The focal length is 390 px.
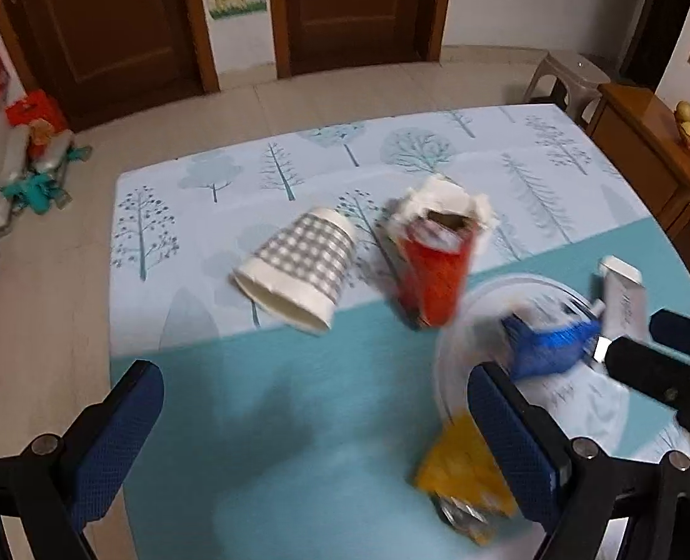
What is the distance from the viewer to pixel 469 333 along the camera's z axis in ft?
1.036

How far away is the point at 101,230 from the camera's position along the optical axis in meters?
1.167

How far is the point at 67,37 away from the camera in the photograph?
1.186 m

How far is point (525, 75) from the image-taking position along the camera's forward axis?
1926 millimetres

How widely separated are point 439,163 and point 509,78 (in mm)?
1962

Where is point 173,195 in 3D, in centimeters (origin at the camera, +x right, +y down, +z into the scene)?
(-18.6, -9.1, 38.3)

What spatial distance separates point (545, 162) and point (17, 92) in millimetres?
1968

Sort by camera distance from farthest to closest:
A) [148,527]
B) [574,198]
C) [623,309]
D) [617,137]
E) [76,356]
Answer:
1. [617,137]
2. [76,356]
3. [574,198]
4. [623,309]
5. [148,527]

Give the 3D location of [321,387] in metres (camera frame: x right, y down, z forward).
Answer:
(-0.017, 0.083, 0.288)

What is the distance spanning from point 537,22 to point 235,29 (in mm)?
1841

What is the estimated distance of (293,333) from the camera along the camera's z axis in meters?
0.310

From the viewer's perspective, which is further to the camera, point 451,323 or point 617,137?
point 617,137

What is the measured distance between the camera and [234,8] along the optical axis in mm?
1305

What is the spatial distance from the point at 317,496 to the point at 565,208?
1.304 ft

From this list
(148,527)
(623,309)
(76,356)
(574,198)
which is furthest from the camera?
(76,356)

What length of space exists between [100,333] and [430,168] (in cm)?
103.2

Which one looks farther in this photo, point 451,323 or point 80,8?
point 80,8

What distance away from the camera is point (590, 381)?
293 millimetres

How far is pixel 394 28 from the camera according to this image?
71.51 inches

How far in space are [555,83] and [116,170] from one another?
1999 mm

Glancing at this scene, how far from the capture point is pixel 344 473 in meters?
0.255

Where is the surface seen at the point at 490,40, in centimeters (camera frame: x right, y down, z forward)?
(91.1, -141.0, 186.6)

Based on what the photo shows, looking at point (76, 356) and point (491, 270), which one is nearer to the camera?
point (491, 270)
